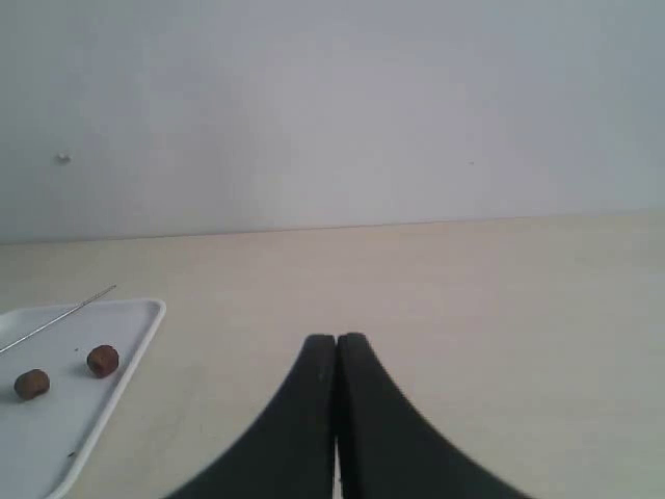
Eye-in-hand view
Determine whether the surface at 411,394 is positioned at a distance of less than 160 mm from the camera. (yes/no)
no
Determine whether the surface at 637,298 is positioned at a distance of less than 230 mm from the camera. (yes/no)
no
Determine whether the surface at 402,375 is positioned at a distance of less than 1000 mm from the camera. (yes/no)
yes
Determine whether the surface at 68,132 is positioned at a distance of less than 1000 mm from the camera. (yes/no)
yes
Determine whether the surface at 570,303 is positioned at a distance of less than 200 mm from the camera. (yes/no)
no
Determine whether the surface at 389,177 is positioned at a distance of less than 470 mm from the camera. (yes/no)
no
